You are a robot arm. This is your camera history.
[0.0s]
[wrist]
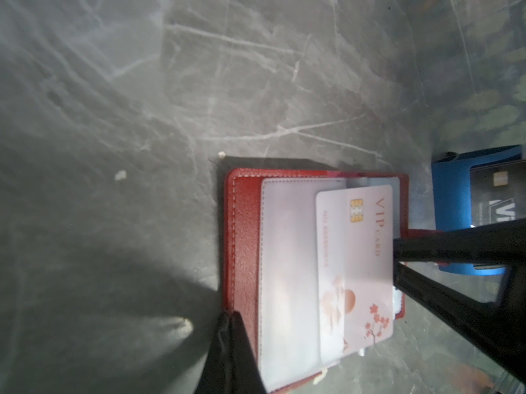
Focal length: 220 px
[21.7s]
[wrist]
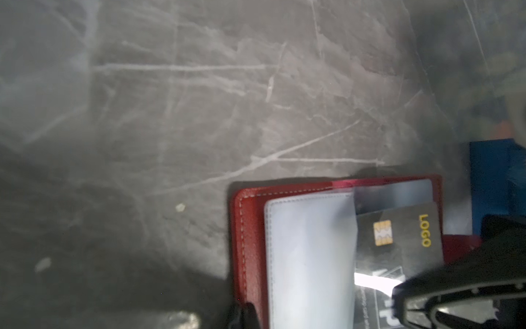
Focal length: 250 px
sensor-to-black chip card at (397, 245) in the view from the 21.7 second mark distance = 4.8in
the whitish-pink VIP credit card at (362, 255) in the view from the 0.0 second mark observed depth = 5.1in
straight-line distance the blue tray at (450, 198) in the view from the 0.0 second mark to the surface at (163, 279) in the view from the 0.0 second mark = 9.8in
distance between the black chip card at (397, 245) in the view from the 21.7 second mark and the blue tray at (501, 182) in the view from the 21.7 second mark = 7.1in
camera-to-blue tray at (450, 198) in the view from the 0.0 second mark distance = 8.6in
